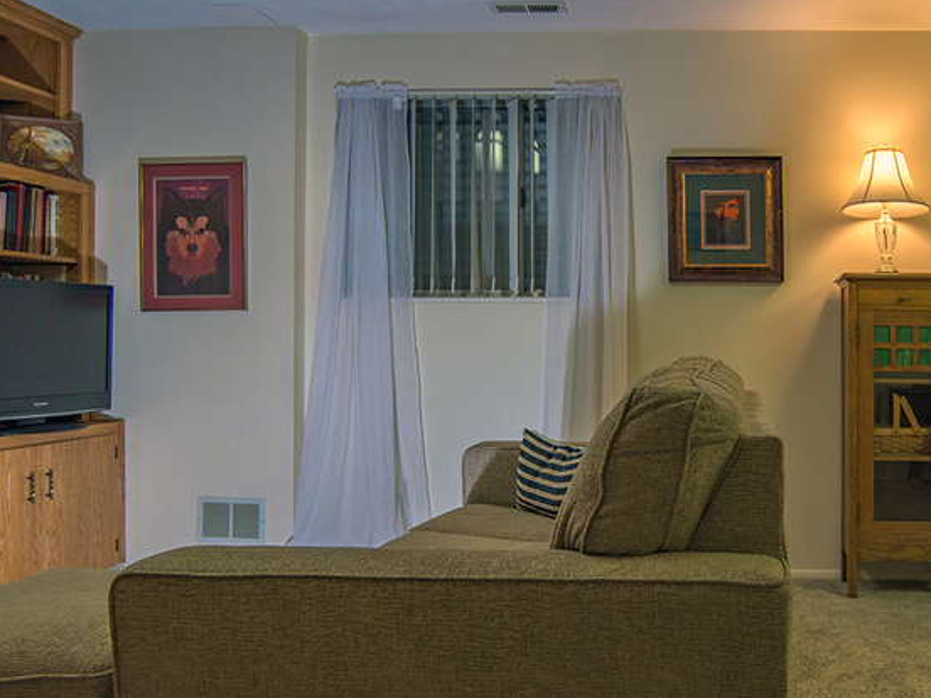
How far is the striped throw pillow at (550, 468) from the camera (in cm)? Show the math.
Opposite edges: (554, 440), (531, 512)
Actual size: about 24.3 cm
Size in the image = sqrt((554 - 531)^2 + (512 - 440)^2) = 76 px
Focal length: about 1120 px
Depth = focal length * actual size / size in the image = 1120 * 24.3 / 76 = 358.1 cm
